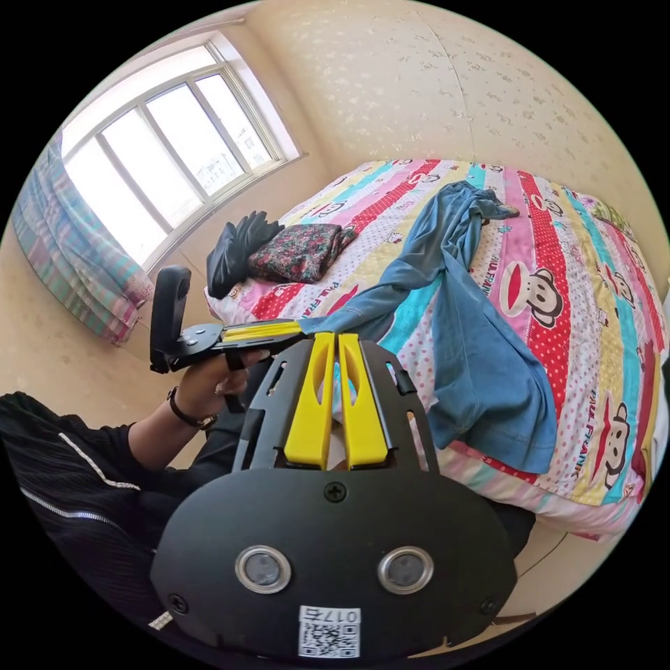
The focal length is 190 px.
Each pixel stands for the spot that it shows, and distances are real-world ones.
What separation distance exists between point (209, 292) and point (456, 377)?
887mm

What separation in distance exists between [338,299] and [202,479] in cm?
48.6

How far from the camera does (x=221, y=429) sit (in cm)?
36.7

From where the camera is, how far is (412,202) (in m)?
0.628

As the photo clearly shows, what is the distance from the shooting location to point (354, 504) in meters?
0.041

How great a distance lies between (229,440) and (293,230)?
726 millimetres

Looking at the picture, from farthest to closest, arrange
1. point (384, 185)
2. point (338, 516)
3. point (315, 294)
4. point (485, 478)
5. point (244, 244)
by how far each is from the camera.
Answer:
point (384, 185) → point (244, 244) → point (315, 294) → point (485, 478) → point (338, 516)

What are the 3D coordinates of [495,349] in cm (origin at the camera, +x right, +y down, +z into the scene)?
(28.1, 1.5, 27.1)

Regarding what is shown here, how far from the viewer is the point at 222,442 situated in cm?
34.7

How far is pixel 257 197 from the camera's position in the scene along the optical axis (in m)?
1.156

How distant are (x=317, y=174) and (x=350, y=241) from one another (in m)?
1.449

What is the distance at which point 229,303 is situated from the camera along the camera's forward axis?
66.1cm

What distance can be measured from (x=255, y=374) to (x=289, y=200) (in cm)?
152.3

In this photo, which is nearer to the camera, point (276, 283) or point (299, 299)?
point (299, 299)

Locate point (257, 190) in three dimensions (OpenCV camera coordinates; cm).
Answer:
(-57.0, -110.1, 112.4)

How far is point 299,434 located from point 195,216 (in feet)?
5.461

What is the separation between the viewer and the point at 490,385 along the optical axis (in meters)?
0.247

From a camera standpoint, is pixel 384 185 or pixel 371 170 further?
pixel 371 170

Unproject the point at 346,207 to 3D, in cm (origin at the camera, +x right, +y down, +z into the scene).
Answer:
(5.7, -62.8, 80.0)

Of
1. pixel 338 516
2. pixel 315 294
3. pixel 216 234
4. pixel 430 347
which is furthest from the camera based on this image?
pixel 216 234

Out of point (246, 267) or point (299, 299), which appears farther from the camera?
point (246, 267)

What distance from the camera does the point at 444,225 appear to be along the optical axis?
1.587 feet

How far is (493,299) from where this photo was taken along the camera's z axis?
0.348 meters
